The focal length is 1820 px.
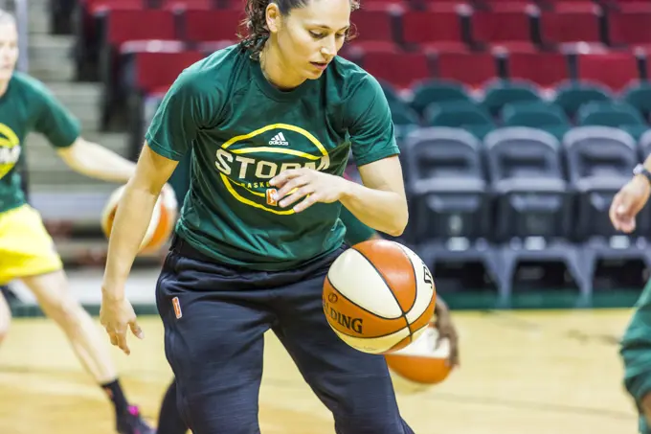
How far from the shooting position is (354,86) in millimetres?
4734

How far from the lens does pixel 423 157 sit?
14845 millimetres

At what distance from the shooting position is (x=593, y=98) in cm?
1723

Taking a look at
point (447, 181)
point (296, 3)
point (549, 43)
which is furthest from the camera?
point (549, 43)

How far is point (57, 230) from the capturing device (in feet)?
51.2

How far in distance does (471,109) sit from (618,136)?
1.35m

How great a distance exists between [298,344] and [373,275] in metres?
0.39

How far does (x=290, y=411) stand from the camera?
8.75 metres

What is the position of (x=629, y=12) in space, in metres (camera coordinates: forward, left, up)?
(20.50, -3.42, 2.29)

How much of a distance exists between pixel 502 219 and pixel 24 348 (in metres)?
4.58

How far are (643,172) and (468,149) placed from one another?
971cm

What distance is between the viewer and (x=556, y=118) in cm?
1618

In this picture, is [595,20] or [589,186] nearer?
[589,186]

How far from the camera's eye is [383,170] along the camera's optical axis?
15.5 feet

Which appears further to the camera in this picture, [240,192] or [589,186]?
[589,186]

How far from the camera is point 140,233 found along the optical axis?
471 centimetres

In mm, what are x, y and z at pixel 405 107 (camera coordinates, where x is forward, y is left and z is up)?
(15741, -690, 942)

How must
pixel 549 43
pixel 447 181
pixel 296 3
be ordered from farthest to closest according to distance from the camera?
pixel 549 43, pixel 447 181, pixel 296 3

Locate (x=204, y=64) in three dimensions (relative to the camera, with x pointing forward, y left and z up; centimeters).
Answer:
(463, 31, 39)

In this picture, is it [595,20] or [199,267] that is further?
[595,20]

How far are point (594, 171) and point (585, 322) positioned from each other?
2.36m

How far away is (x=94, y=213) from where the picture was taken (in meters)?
15.6

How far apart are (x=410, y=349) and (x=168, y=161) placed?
2.39m
